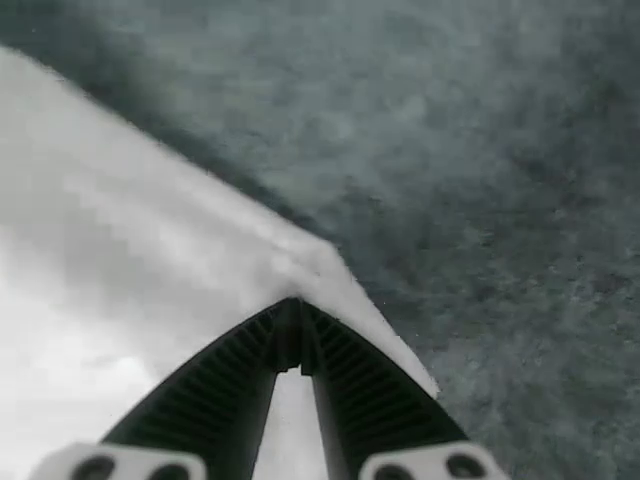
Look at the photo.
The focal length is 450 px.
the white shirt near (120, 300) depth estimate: 11.9 centimeters
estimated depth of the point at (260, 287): 11.9 centimeters
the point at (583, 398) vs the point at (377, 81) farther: The point at (583, 398)
